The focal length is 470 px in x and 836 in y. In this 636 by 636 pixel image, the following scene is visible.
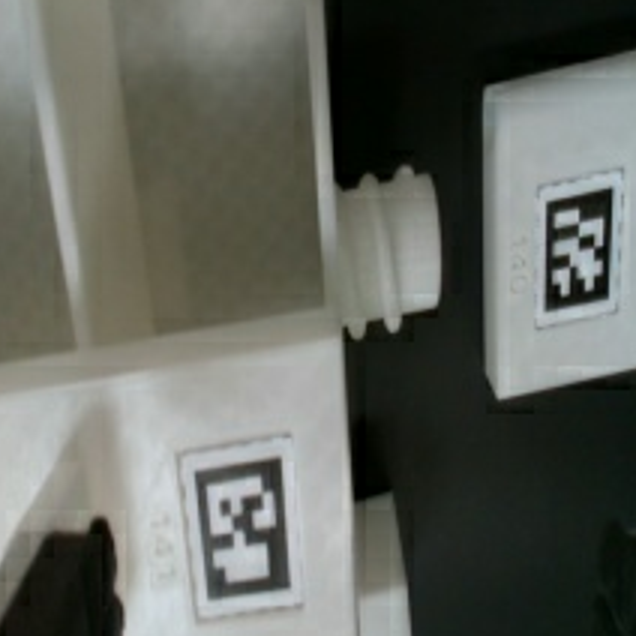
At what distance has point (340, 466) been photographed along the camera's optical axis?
4.15 inches

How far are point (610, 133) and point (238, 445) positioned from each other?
117 mm

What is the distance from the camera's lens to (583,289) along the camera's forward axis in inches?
5.73

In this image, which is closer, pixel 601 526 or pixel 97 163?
pixel 97 163

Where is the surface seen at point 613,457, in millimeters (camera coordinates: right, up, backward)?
(107, -28, -171)

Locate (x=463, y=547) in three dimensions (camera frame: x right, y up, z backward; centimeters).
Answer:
(5.4, -4.8, -17.7)

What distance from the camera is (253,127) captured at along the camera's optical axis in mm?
145

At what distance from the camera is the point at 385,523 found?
6.36 inches

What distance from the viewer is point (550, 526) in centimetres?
17.6

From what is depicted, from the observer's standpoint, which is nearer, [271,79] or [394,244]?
[394,244]

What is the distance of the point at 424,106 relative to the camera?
14.7 centimetres

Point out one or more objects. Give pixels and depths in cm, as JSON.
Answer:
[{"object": "short round white knob", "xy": [397, 247], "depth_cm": 11.6}]

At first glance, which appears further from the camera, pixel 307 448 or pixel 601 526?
pixel 601 526

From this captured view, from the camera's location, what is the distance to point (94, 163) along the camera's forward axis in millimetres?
124

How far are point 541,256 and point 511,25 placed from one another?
40 mm

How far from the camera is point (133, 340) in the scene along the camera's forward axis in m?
0.139

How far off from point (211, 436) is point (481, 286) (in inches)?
3.81

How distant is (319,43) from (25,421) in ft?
0.259
